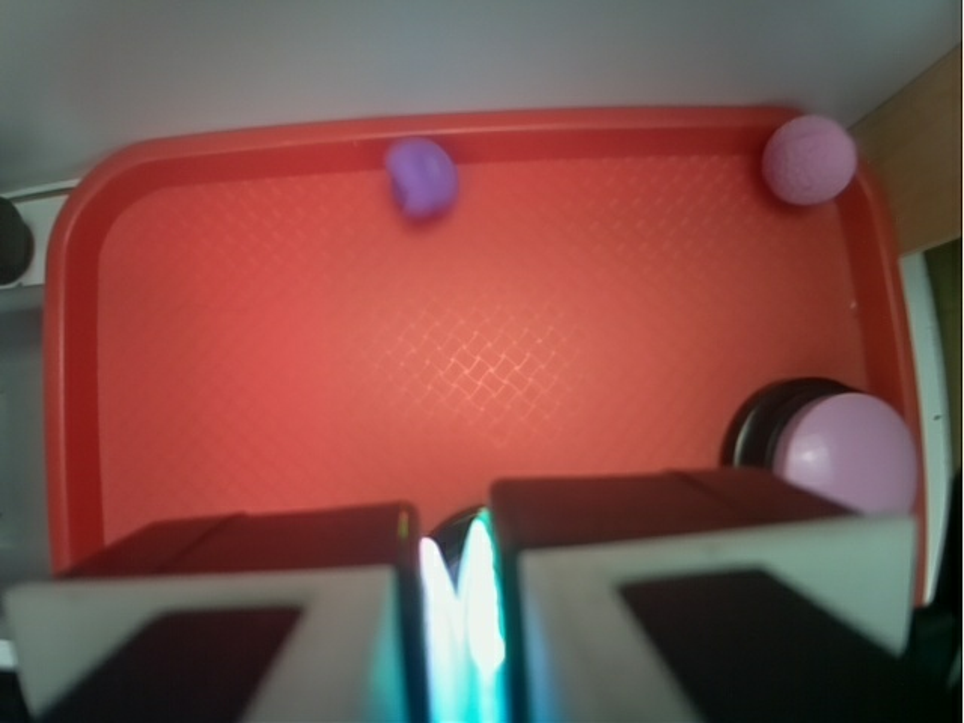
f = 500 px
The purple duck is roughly 3.0 cm across.
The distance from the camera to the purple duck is 21.9 cm.
